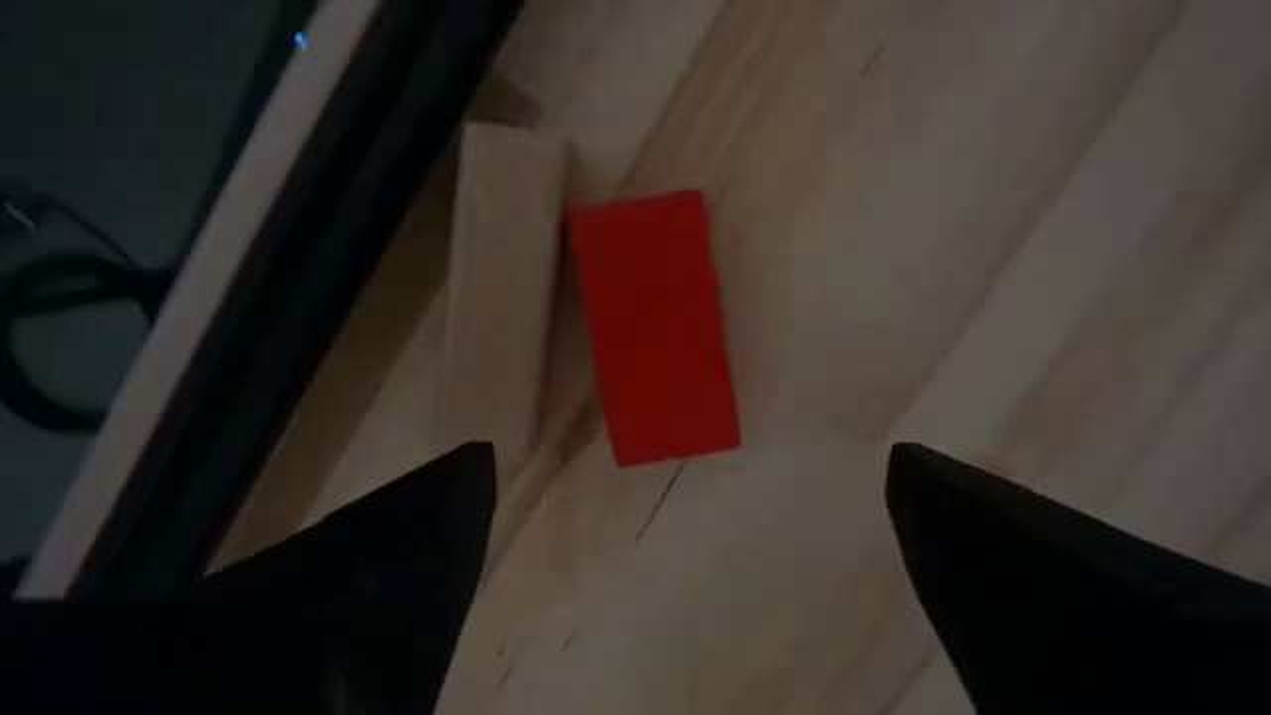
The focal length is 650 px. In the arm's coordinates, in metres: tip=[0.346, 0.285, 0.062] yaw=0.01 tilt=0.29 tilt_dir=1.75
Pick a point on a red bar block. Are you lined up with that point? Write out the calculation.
Red bar block: pixel (656, 328)
Spot straight below the gripper: (693, 435)
Gap right in the image ≈ -0.008 m
Gap up in the image ≈ 0.025 m
Image right, in the arm's axes = (cos(yaw), sin(yaw)) = (cos(0.01), sin(0.01)) = (1.000, 0.010)
Image up, in the arm's axes = (-sin(yaw), cos(yaw)) = (-0.010, 1.000)
Move = gap right · image right + gap up · image up = -0.008 · (1.000, 0.010) + 0.025 · (-0.010, 1.000) = (-0.008, 0.025) m
New position = tip + move = (0.346, 0.285) + (-0.008, 0.025) = (0.338, 0.310) m
Distance to move = √((-0.008)² + 0.025²) = 0.026 m
Lined up (within 0.02 m)? 0.026 ≥ 0.02, so no
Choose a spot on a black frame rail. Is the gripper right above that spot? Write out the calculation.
Black frame rail: pixel (380, 177)
Spot straight below the gripper: (693, 435)
Gap right in the image ≈ -0.069 m
Gap up in the image ≈ 0.059 m
Image right, in the arm's axes = (cos(yaw), sin(yaw)) = (cos(0.01), sin(0.01)) = (1.000, 0.010)
Image up, in the arm's axes = (-sin(yaw), cos(yaw)) = (-0.010, 1.000)
Move = gap right · image right + gap up · image up = -0.069 · (1.000, 0.010) + 0.059 · (-0.010, 1.000) = (-0.070, 0.058) m
New position = tip + move = (0.346, 0.285) + (-0.070, 0.058) = (0.276, 0.343) m
Distance to move = √((-0.070)² + 0.058²) = 0.091 m
Lined up (within 0.02 m)? 0.091 ≥ 0.02, so no
